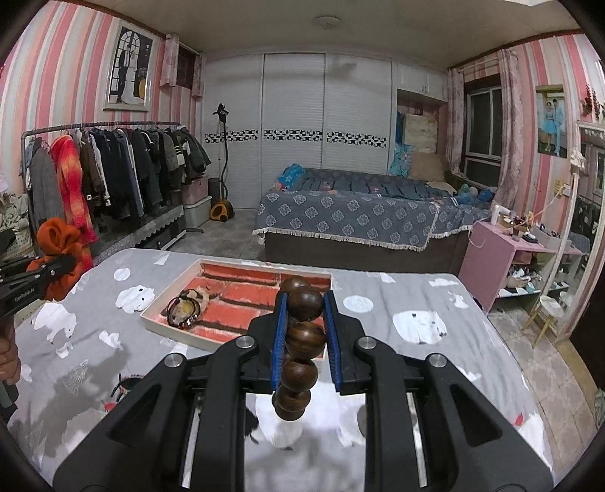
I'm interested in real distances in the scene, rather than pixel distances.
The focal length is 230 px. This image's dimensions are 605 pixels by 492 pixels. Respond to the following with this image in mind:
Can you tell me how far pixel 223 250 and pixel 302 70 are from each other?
109.85 inches

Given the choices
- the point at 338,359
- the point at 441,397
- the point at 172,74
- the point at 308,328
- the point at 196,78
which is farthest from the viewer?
the point at 196,78

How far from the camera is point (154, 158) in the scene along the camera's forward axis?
1673 mm

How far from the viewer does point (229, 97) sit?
301.9cm

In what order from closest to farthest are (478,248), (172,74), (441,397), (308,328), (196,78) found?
(441,397) → (308,328) → (478,248) → (172,74) → (196,78)

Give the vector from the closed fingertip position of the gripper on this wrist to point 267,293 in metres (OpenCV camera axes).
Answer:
(-0.075, 0.075, 0.356)

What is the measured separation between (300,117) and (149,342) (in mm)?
3449

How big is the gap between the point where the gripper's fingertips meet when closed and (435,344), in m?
0.341

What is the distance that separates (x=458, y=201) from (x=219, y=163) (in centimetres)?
335.0

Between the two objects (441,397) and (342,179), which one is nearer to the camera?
(441,397)

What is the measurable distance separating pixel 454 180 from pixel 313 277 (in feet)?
10.674

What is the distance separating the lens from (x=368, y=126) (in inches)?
121.32

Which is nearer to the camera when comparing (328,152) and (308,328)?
(308,328)

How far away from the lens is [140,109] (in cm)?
183.1

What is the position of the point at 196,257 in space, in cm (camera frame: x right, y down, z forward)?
(-30.1, 4.8, 61.8)

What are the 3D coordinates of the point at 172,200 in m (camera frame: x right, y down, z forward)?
(-1.514, -0.473, 2.416)

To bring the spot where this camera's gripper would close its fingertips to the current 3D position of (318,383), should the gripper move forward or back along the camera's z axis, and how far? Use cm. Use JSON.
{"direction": "forward", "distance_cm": 15.6}

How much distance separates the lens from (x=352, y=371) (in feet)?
0.210

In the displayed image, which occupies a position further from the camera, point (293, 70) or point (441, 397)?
point (293, 70)

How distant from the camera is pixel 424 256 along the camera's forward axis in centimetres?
162.6

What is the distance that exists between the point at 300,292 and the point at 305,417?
0.756 ft

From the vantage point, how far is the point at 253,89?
9.719 feet

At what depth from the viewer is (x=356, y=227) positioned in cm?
157.4

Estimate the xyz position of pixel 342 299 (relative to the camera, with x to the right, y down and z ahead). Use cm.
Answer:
(8.3, 12.3, 47.4)

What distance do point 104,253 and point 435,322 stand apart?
6.513 feet

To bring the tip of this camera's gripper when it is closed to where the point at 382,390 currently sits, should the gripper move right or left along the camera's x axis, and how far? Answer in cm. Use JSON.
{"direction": "right", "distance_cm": 2.0}

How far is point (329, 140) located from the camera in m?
3.226
